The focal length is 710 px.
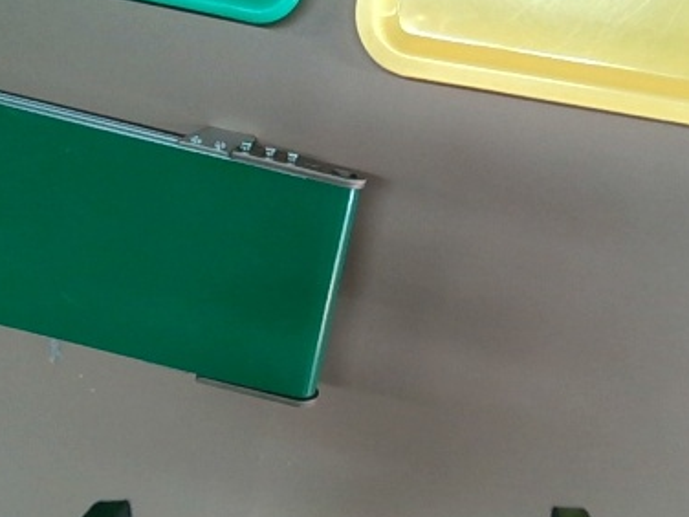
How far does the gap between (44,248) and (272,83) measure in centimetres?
18.3

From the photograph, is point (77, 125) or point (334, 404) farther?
point (334, 404)

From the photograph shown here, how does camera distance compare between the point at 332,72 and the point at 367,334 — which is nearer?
the point at 332,72

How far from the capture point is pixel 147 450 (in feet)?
1.960

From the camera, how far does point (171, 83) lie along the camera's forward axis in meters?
0.496

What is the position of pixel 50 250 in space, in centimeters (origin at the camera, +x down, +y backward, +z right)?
(-0.5, -46.8, -18.8)

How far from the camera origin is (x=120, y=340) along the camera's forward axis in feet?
1.584

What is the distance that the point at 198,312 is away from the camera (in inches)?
18.50

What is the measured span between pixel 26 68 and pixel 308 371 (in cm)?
28.8

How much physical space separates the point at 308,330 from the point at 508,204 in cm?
16.3

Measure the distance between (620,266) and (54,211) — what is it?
380 mm

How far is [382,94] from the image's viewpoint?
0.477 metres

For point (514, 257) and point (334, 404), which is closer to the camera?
point (514, 257)

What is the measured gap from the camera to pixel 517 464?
0.552 m

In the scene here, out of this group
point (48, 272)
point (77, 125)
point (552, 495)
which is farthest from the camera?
point (552, 495)

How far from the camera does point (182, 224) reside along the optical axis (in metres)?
0.451

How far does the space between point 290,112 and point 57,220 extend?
0.166 m

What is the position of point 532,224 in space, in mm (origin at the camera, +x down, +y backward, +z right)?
(-24, -489, 132)

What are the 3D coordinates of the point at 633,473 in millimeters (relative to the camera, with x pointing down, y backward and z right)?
(170, -540, 227)

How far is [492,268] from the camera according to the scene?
1.653ft

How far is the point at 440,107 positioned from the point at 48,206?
0.853ft

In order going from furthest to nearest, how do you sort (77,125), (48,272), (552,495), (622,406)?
(552,495), (622,406), (48,272), (77,125)

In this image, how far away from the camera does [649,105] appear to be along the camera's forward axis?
17.01 inches
